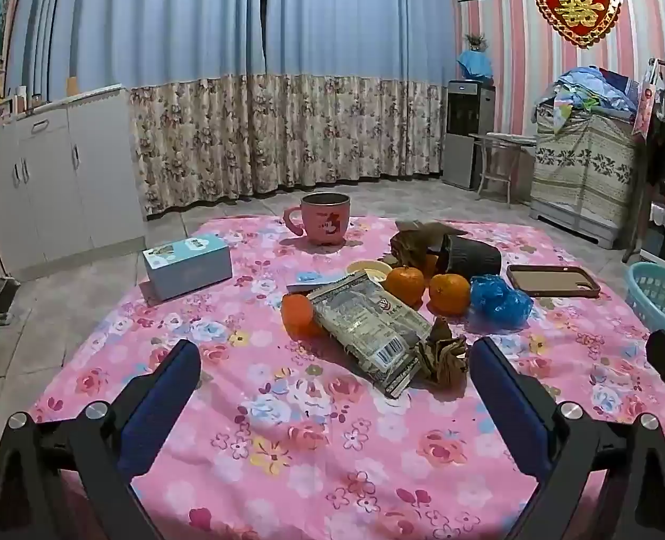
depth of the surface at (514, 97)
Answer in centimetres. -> 231.3cm
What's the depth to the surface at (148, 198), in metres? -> 1.997m
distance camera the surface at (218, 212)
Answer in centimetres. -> 216.3cm
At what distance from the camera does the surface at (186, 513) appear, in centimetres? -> 14.8cm
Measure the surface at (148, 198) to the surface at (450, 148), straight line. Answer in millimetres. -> 2651mm
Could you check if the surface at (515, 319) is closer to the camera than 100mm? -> no
